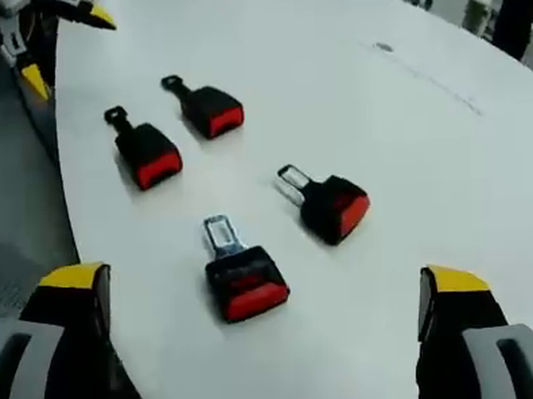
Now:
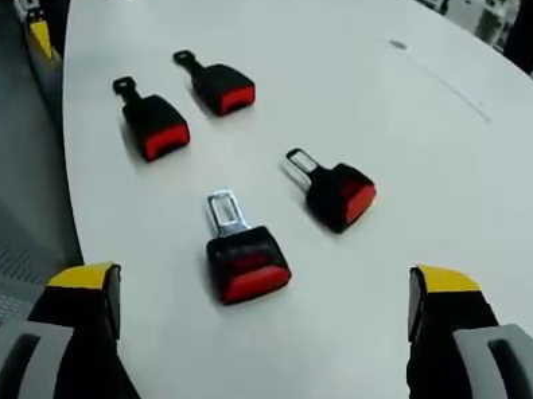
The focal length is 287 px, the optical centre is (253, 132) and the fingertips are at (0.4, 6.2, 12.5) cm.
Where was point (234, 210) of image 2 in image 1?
[230, 231]
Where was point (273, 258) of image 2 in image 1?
[271, 276]
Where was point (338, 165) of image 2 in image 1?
[330, 178]
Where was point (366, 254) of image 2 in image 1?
[364, 264]
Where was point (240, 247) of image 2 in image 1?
[237, 268]
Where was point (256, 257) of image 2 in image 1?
[254, 276]
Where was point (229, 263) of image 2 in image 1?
[228, 284]
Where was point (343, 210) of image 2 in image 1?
[338, 223]
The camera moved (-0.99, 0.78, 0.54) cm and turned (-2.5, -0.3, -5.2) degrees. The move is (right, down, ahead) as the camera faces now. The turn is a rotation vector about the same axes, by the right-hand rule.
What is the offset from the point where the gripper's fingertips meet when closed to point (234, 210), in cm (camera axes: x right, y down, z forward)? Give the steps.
In image 1: (230, 231)
Lens distortion: too large to triangulate
Depth by eye: about 23.5 cm
Right of the camera: about -1.6 cm
Down from the camera: about 6.6 cm
From the fingertips = (right, down, depth) - fingertips = (-1.6, 6.6, 23.5) - (0.4, 6.2, 12.5) = (-2.0, 0.4, 11.0) cm
If I closed now, would that point be between the fingertips? no
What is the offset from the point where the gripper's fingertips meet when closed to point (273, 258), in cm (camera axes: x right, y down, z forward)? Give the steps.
In image 1: (271, 276)
Lens distortion: too large to triangulate
Depth by eye: about 17.9 cm
Right of the camera: about 1.4 cm
Down from the camera: about 8.5 cm
From the fingertips = (right, down, depth) - fingertips = (1.4, 8.5, 17.9) - (0.4, 6.2, 12.5) = (1.0, 2.3, 5.4) cm
If I closed now, would that point be between the fingertips? no
